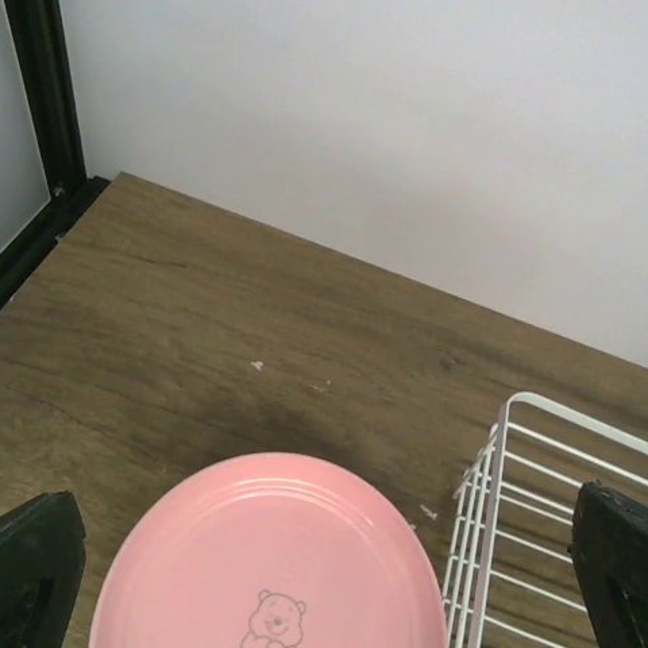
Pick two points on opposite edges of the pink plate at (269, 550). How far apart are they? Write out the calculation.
True span ~ 18.2 cm
Endpoints: (119, 550), (423, 550)
Span in pixels = 423 - 119 = 304 px
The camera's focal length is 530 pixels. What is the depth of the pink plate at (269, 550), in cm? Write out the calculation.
Distance = focal length * true span / span in pixels = 530 * 18.2 / 304 = 31.7 cm
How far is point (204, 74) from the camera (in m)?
0.447
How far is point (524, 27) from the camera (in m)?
0.357
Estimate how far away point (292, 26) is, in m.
0.398
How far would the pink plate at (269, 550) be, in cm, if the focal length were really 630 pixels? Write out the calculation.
Distance = focal length * true span / span in pixels = 630 * 18.2 / 304 = 37.7 cm
